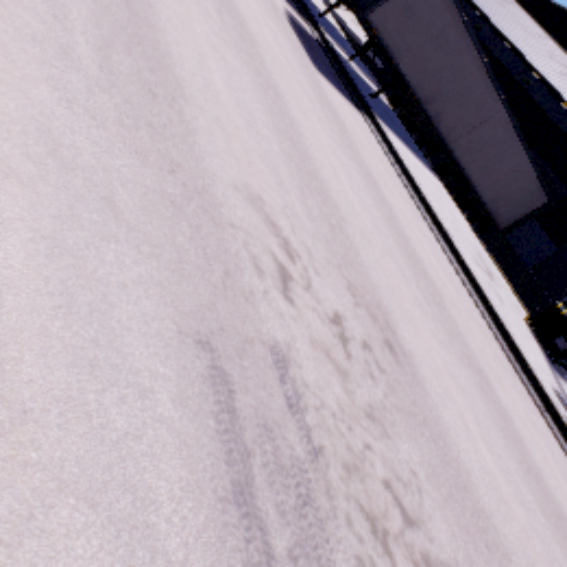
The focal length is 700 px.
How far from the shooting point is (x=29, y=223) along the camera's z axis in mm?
4402

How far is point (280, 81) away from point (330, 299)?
6.60 metres

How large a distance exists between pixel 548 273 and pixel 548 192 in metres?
3.59

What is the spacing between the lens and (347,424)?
6671 millimetres

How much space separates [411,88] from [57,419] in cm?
2120

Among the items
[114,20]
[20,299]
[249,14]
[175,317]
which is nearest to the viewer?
[20,299]

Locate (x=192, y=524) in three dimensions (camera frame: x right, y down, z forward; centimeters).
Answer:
(-49, 127, 419)

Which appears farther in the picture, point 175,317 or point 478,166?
point 478,166

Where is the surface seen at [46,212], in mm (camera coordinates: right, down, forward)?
(-1540, -489, 4614)

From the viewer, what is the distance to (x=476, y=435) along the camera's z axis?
9.99m

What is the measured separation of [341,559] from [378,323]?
14.0 ft

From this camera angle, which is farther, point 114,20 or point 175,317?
point 114,20

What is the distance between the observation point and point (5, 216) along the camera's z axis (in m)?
4.24

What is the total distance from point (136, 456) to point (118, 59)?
14.9 ft

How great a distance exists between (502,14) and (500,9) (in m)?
0.62

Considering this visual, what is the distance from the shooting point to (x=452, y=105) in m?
24.2

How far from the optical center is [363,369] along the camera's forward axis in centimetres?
781

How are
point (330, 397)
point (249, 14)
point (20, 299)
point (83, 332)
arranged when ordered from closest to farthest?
point (20, 299) → point (83, 332) → point (330, 397) → point (249, 14)

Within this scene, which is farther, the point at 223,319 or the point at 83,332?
the point at 223,319

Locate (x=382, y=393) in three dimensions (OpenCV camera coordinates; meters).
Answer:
(1.09, 1.12, 7.88)

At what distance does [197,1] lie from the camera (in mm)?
11609

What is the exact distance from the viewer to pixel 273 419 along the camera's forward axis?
5.58m

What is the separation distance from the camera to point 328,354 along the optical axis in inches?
285
